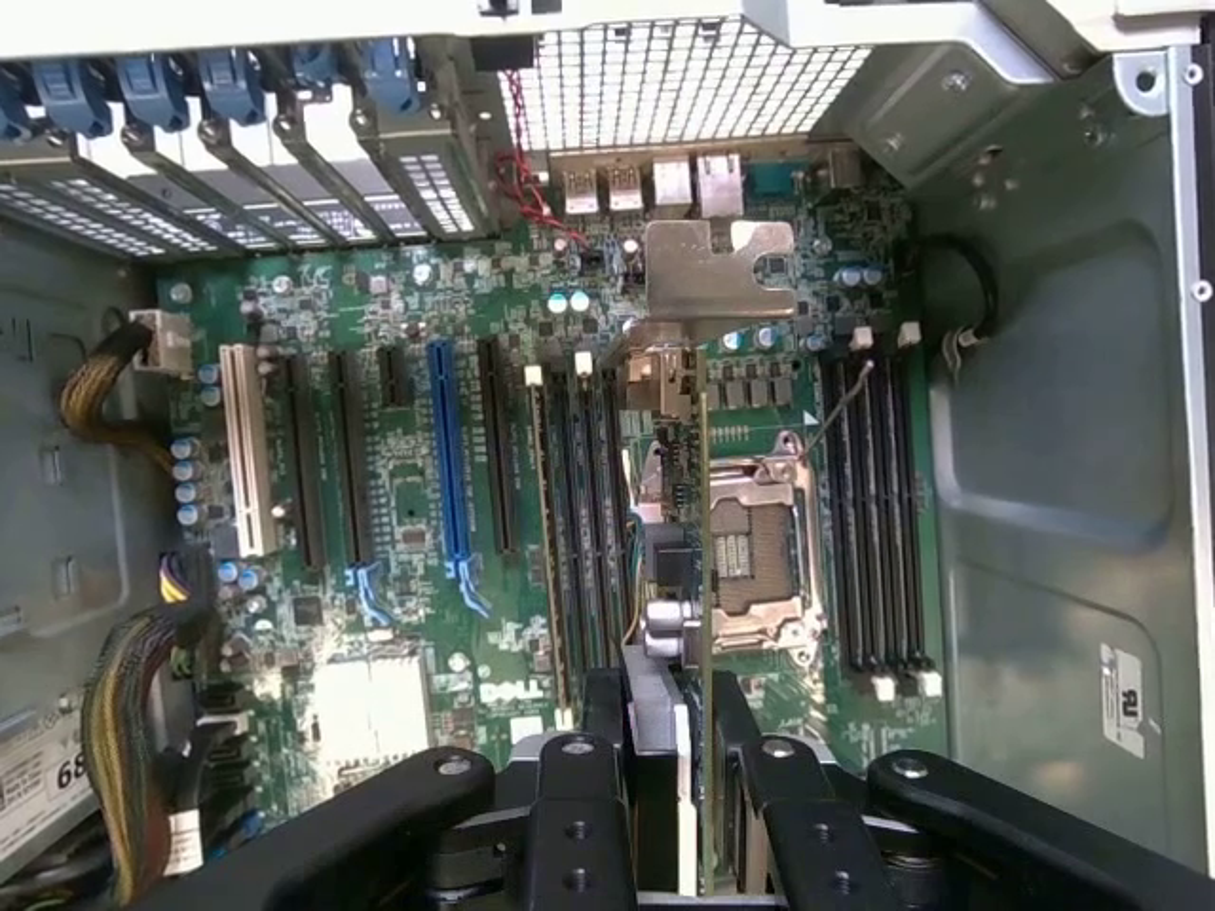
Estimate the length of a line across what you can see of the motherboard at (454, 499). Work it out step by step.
True size ≈ 31.7 cm
Edges: (180, 526), (929, 454)
Size in pixels = √((929 - 180)² + (526 - 454)²) = 752 px
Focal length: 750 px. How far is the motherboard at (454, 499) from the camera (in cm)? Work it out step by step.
Distance from the camera = focal length · true size / size in pixels = 750 · 31.7 / 752 = 31.6 cm
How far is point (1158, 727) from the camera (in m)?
0.207
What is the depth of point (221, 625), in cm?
30.9
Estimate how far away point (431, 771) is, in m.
0.105
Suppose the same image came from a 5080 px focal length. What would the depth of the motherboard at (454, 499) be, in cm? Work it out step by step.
Distance from the camera = focal length · true size / size in pixels = 5080 · 31.7 / 752 = 214.1 cm
